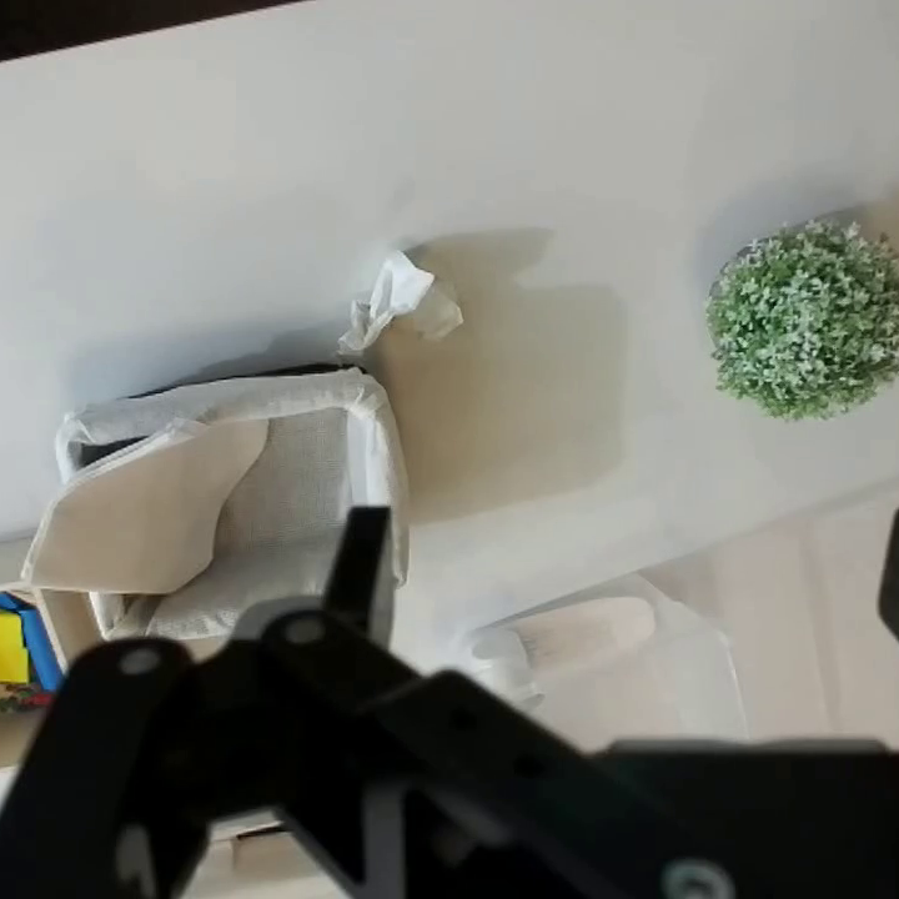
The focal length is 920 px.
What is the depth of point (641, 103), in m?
0.568
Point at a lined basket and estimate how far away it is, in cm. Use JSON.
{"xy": [300, 467], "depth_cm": 59.8}
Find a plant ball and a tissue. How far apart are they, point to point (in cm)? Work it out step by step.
Plant ball: pixel (812, 324), depth ≈ 52.2 cm
Tissue: pixel (406, 294), depth ≈ 54.2 cm
Offset in the image plane ≈ 23.3 cm
Depth offset = 54.2 − 52.2 = 2.0 cm
Straight-line distance = √(offset in the image plane² + depth offset²) = √(23.3² + 2.0²) = 23.4 cm
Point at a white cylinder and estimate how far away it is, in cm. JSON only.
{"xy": [505, 663], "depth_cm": 65.7}
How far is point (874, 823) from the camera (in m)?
0.087
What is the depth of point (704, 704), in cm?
74.9
